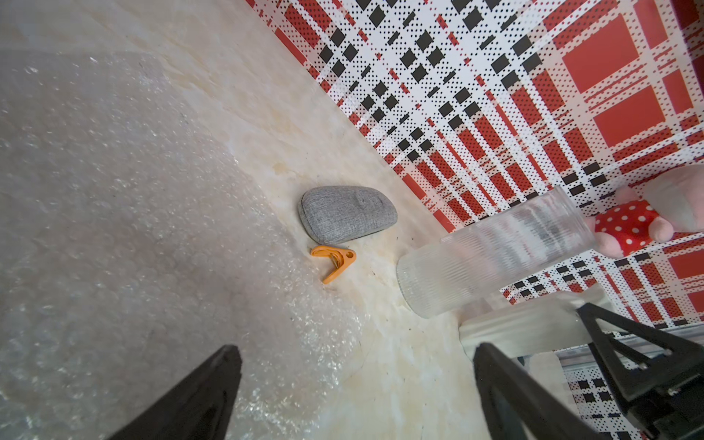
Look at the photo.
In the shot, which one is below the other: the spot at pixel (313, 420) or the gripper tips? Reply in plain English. The spot at pixel (313, 420) appears below the gripper tips in the shot.
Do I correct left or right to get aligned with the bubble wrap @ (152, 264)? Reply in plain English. From the hand's current position, the bubble wrap @ (152, 264) is to the left.
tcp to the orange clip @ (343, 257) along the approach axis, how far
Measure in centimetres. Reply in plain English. Looking down the gripper's axis, the fingertips are behind the orange clip @ (343, 257) by 15.1 cm.
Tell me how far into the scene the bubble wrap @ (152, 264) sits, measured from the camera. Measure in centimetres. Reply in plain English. The estimated depth of the bubble wrap @ (152, 264) from the camera is 15.3 cm.
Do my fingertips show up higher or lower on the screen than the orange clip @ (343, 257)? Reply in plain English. In the shot, the fingertips appear lower than the orange clip @ (343, 257).
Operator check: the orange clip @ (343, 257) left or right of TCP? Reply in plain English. In this image, the orange clip @ (343, 257) sits on the gripper's left.
